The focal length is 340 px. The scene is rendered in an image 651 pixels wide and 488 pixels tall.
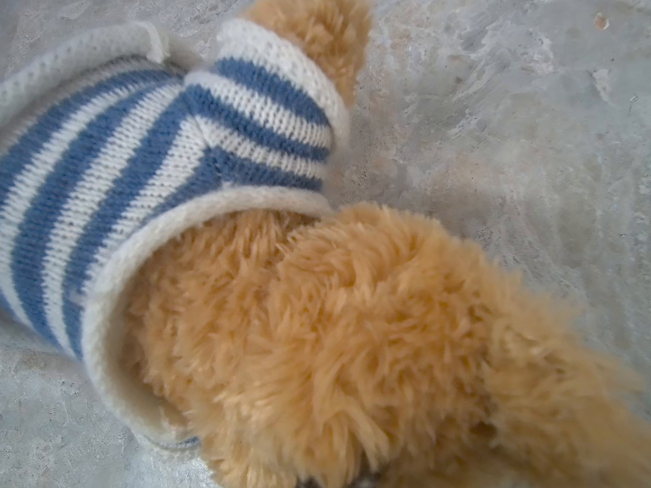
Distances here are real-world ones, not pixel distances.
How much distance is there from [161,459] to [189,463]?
1.9cm

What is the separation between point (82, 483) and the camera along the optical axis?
0.206 m

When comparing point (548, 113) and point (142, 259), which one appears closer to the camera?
point (142, 259)

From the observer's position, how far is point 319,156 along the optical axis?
0.361 ft

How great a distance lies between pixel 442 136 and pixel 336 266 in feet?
0.550

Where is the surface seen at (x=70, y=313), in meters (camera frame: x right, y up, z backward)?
(-0.076, -0.019, -0.098)

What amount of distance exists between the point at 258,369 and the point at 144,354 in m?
0.039

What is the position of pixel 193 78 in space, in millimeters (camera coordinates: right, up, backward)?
(-40, 46, -105)

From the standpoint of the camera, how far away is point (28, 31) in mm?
374

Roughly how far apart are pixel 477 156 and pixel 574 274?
0.082 metres

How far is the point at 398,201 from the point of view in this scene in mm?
213

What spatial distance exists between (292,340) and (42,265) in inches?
3.13

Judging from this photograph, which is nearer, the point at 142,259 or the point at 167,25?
the point at 142,259

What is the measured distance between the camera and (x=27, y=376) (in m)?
0.242

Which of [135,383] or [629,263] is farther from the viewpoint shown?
[629,263]

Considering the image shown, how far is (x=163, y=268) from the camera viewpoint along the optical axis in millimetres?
91

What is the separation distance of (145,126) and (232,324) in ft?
0.197

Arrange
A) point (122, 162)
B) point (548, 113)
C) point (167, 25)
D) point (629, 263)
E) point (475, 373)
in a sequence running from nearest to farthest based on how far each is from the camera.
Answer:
1. point (475, 373)
2. point (122, 162)
3. point (629, 263)
4. point (548, 113)
5. point (167, 25)

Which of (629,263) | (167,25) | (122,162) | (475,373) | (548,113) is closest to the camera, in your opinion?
(475,373)

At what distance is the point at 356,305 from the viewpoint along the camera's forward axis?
80 mm

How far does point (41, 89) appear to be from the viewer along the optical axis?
103 millimetres

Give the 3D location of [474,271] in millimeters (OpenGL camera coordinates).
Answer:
(36, -7, -82)

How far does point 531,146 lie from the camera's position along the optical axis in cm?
20.4
